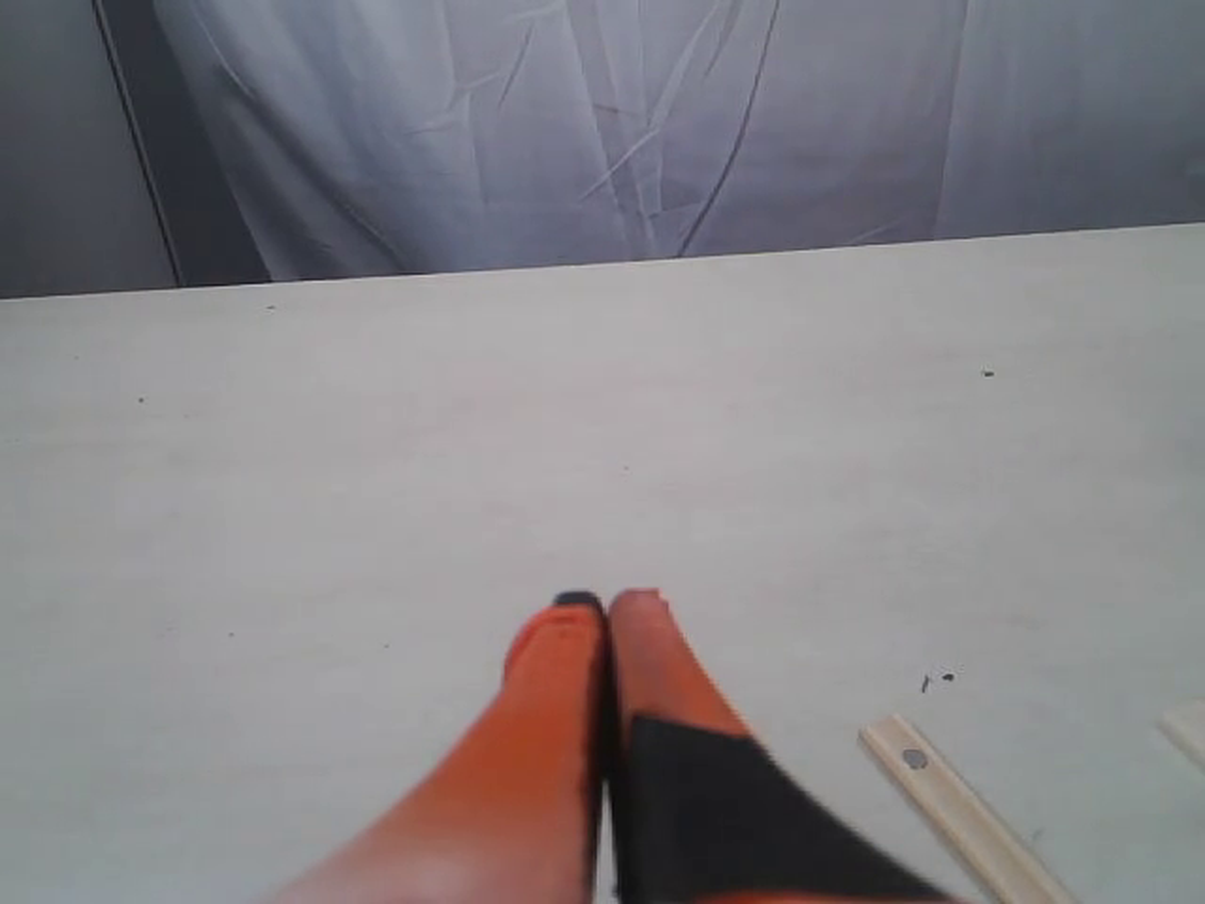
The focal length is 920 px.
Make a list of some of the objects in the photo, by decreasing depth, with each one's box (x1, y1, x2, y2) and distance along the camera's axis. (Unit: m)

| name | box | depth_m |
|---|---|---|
| gray plastic sheet | [156, 0, 1205, 279] | 0.813 |
| wooden stick | [1160, 701, 1205, 768] | 0.327 |
| wooden stick | [860, 716, 1075, 904] | 0.284 |

